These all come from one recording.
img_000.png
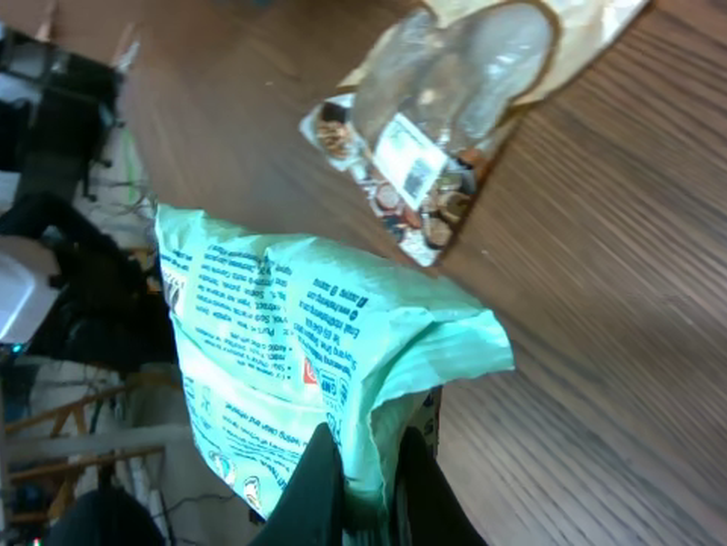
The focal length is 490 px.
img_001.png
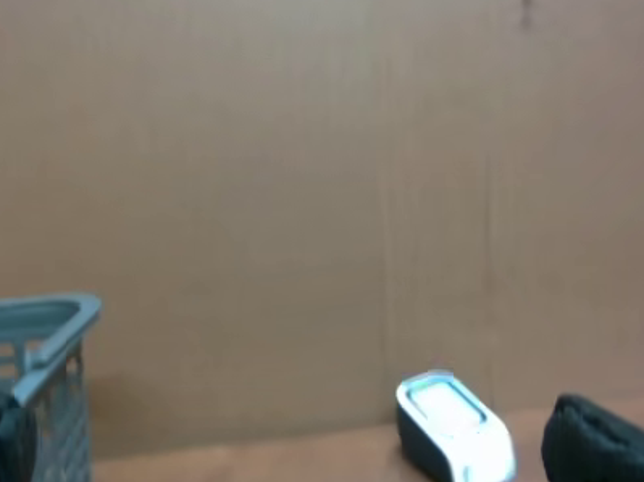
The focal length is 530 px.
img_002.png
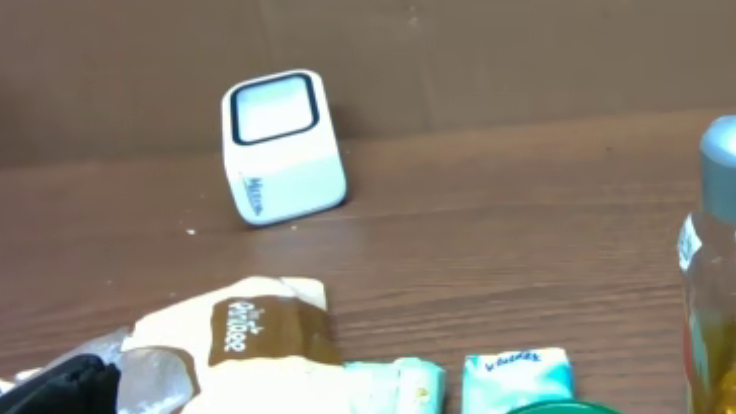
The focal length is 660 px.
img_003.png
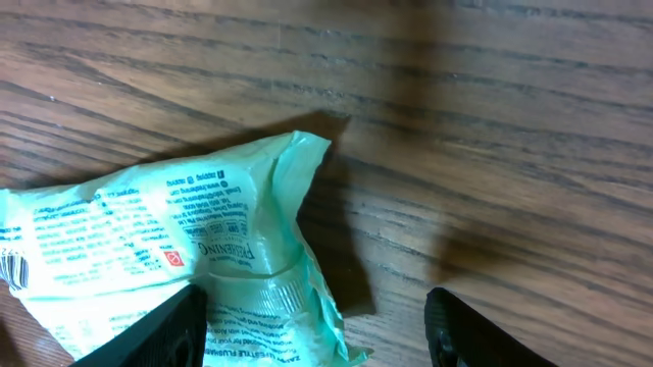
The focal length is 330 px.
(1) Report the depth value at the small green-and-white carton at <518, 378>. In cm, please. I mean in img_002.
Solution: 30.3 cm
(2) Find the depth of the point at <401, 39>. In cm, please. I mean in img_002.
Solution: 60.9 cm
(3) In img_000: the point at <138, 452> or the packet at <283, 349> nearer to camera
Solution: the packet at <283, 349>
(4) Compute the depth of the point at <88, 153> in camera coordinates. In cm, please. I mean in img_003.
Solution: 10.8 cm
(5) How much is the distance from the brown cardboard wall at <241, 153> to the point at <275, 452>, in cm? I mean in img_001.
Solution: 39.6 cm
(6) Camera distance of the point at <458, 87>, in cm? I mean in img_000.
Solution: 27.9 cm
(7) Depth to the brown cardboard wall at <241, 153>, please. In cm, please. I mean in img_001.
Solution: 65.8 cm
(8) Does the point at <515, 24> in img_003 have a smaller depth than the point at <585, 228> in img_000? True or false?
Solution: true
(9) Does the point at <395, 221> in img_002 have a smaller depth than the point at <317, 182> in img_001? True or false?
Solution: true
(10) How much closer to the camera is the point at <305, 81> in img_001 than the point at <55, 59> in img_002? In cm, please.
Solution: 10.2 cm
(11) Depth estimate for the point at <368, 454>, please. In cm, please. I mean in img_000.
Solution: 7.9 cm
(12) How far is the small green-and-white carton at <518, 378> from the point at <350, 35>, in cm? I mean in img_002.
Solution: 41.2 cm
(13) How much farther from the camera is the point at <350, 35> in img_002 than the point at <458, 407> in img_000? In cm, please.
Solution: 33.3 cm
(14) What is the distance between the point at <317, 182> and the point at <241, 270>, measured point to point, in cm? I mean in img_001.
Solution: 15.1 cm
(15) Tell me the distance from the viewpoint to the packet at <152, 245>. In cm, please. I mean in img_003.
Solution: 9.7 cm
